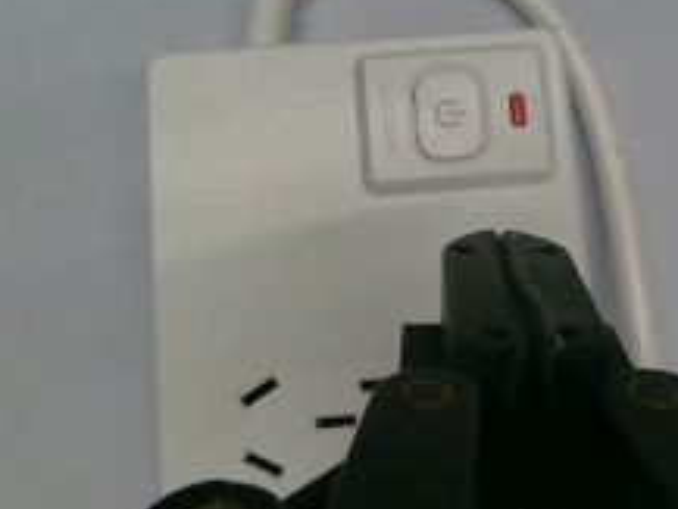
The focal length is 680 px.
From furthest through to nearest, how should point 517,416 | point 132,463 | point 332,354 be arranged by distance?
point 132,463 → point 332,354 → point 517,416

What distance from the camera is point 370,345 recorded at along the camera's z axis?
13.1cm

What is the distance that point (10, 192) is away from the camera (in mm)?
172

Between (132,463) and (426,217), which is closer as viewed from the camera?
(426,217)

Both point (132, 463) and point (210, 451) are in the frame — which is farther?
point (132, 463)

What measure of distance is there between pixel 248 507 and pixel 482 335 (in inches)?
1.27

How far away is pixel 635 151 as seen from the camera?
0.152m

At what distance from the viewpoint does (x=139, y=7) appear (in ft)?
0.574

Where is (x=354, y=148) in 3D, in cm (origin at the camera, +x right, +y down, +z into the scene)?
(0.4, -2.1, 13.7)

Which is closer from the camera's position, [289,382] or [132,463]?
[289,382]

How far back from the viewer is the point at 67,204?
0.170m

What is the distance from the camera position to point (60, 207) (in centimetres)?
17.0

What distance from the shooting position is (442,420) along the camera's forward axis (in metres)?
0.068

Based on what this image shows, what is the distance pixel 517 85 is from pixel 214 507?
10.2 centimetres

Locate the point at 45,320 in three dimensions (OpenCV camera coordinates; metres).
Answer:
(-0.065, 0.015, 0.166)

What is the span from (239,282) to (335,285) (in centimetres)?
1.9

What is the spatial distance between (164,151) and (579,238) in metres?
0.084

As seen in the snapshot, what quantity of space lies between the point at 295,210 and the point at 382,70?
3.3 centimetres

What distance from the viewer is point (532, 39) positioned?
5.33 inches

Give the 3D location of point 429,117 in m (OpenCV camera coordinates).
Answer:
(0.018, -0.027, 0.134)

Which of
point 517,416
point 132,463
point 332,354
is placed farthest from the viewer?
point 132,463

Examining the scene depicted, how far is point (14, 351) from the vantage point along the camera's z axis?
16.6cm

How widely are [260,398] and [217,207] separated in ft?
0.125
